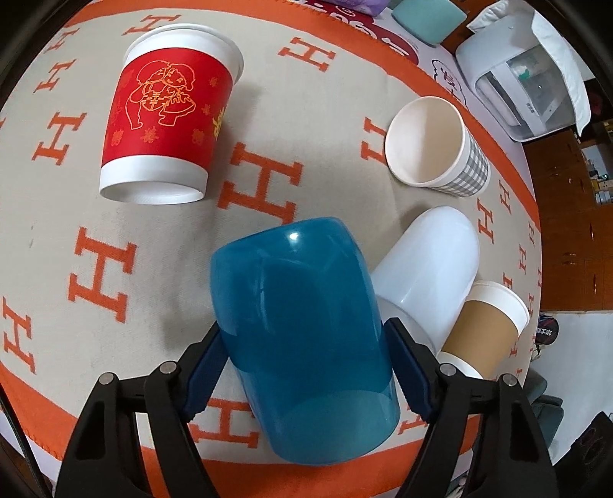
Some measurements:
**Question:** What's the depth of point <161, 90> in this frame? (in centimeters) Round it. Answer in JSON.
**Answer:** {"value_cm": 6}

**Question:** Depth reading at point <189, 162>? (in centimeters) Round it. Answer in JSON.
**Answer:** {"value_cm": 8}

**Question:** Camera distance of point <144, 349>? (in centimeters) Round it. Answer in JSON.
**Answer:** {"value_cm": 10}

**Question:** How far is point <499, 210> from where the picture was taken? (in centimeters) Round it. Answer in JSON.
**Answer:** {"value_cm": 25}

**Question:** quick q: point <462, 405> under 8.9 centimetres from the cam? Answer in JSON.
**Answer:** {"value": true}

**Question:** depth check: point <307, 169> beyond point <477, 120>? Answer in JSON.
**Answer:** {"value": false}

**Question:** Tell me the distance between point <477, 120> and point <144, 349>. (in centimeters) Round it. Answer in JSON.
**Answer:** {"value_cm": 52}

